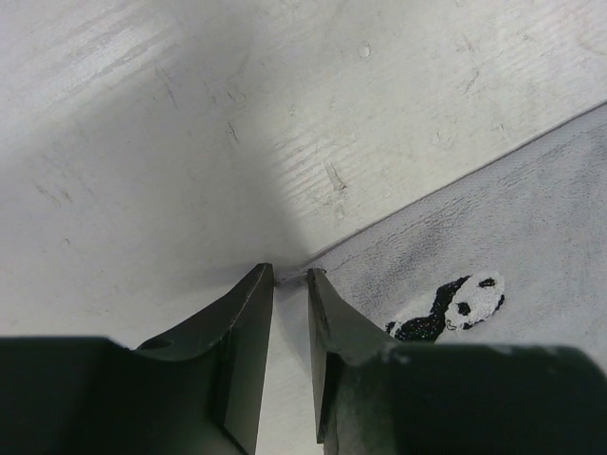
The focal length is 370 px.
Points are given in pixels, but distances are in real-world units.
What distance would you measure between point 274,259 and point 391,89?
0.076 meters

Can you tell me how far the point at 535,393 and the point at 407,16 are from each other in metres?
0.121

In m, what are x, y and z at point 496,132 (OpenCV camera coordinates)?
(0.076, -0.039, 0.144)

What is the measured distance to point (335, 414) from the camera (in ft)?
0.185

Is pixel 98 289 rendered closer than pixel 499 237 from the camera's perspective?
Yes

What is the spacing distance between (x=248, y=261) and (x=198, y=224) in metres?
0.025

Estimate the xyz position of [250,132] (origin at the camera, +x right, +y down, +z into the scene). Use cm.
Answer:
(-1.7, -3.3, 12.5)

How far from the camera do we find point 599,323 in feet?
0.716

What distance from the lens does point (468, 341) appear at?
19.7 cm

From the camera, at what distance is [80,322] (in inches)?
5.70

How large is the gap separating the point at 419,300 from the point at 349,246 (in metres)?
0.051

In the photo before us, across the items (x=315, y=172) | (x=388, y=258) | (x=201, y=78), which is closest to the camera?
(x=201, y=78)

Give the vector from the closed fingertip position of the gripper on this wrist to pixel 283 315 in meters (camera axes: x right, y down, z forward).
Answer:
(-0.003, 0.020, 0.015)

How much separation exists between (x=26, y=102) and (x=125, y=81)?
0.029 meters

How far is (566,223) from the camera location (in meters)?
0.175

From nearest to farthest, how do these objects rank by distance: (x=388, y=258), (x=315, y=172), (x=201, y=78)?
(x=201, y=78) → (x=315, y=172) → (x=388, y=258)

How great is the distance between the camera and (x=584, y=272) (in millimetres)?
194

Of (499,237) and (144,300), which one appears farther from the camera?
(499,237)

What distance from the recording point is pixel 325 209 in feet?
0.474

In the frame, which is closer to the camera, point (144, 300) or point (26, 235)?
point (26, 235)

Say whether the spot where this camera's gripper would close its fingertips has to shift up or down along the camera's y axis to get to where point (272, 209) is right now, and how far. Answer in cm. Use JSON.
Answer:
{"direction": "up", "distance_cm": 2.6}

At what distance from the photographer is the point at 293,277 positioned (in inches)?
6.15

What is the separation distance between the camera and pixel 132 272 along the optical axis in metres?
0.140

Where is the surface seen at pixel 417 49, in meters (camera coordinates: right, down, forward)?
(0.039, -0.061, 0.124)

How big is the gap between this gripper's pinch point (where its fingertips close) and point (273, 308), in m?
0.021

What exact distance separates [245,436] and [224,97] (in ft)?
0.320

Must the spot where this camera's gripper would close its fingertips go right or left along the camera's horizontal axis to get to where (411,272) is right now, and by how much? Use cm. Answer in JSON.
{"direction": "right", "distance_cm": 5.4}
